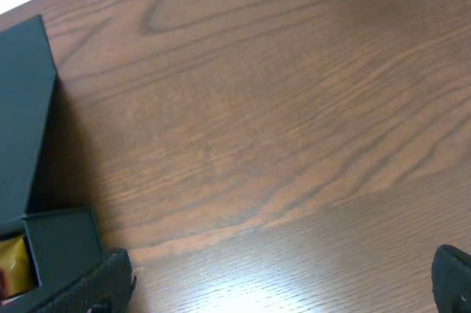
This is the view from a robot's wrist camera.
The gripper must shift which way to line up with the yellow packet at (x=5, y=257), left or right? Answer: The yellow packet at (x=5, y=257) lies to the gripper's left.
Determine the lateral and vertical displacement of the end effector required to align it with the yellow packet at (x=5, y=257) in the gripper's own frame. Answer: In the gripper's own frame, pointing the fingers straight at the yellow packet at (x=5, y=257) calls for a shift of 302 millimetres left and 171 millimetres down.
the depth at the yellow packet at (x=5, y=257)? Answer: The picture puts the yellow packet at (x=5, y=257) at a depth of 339 millimetres.
